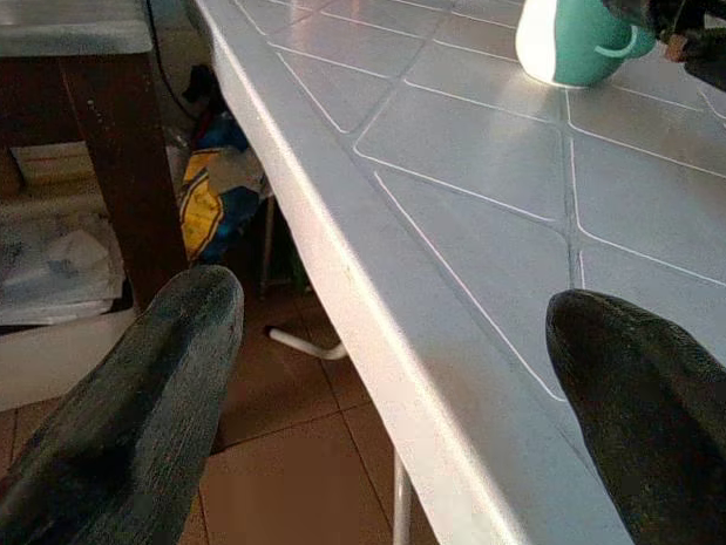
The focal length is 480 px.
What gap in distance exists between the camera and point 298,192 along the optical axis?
0.222m

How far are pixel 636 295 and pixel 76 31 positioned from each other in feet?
1.228

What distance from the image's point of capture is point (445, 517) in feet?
0.448

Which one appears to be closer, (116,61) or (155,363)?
(155,363)

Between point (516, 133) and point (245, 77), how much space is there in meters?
0.171

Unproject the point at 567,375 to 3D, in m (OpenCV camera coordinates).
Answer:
(0.040, 0.020, 0.094)

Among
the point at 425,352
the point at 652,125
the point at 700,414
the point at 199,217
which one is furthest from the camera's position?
the point at 199,217

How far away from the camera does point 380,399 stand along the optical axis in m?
0.168

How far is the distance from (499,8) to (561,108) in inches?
10.28

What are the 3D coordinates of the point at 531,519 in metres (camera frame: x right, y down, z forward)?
(0.039, 0.057, 0.110)

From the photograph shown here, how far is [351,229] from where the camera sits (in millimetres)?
186

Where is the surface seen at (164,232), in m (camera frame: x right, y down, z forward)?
(-0.199, -0.040, 0.477)

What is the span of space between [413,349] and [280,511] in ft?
2.506

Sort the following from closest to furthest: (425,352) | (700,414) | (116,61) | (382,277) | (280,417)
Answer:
(700,414) → (425,352) → (382,277) → (116,61) → (280,417)

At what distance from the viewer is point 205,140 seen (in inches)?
31.96

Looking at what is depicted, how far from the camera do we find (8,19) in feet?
1.043

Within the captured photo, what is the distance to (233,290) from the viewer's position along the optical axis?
9.7 centimetres

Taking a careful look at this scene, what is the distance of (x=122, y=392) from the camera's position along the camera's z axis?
0.062 m

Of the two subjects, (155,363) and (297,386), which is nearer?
(155,363)

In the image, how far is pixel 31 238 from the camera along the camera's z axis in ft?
2.661

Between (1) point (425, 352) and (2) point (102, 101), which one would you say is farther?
(2) point (102, 101)

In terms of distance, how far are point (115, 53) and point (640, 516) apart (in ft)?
1.302

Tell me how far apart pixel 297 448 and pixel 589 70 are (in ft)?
2.502
